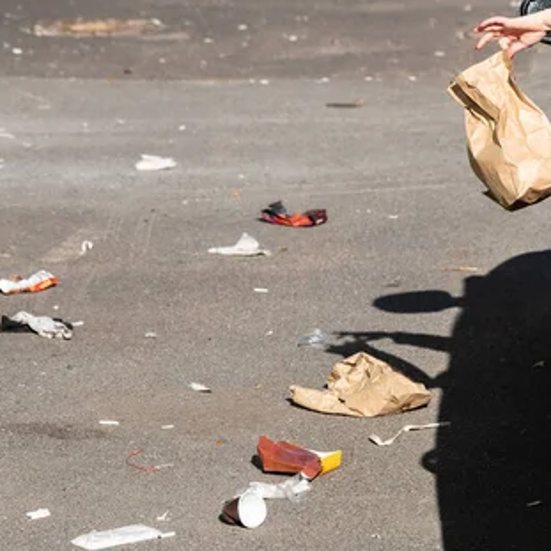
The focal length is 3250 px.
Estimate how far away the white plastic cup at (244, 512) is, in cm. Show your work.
Edge pixels: (221, 510), (268, 510)
Physical size ~ 14.0 cm
Apparent size = 268 - 221 = 47 px
Depth = focal length * physical size / apparent size = 3250 * 14.0 / 47 = 968.1 cm
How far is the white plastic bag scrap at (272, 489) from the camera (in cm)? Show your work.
Edge pixels: (237, 495), (311, 485)
Physical size ~ 23.4 cm
Apparent size = sqrt((311 - 237)**2 + (495 - 485)**2) = 75 px
Depth = focal length * physical size / apparent size = 3250 * 23.4 / 75 = 1014.0 cm
